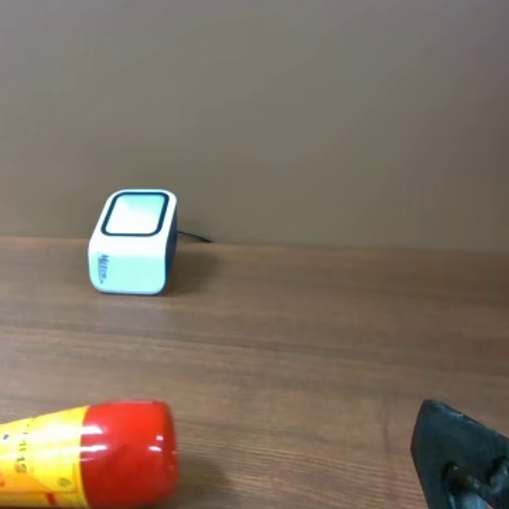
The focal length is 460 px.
- To get the bottle near x=88, y=457 over to the white barcode scanner near x=135, y=233, would it have to move closer to the camera or farther from the camera?
- farther
- Does the white barcode scanner near x=135, y=233 need to be pushed right or left to be horizontally centred in the photo?
- right
- Name the horizontal side of the gripper, as seen in the picture, where the bottle near x=88, y=457 is.
- left
